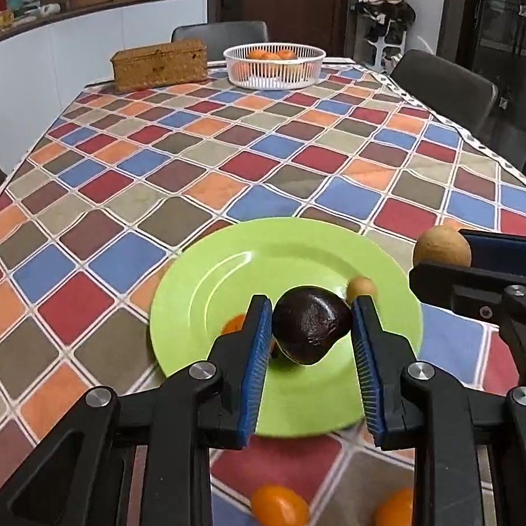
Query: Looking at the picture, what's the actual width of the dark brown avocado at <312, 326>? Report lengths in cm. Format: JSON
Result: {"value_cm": 2.8}
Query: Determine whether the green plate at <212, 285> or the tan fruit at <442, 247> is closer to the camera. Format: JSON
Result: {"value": "tan fruit"}
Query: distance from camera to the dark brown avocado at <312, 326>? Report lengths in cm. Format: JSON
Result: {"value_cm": 11.3}
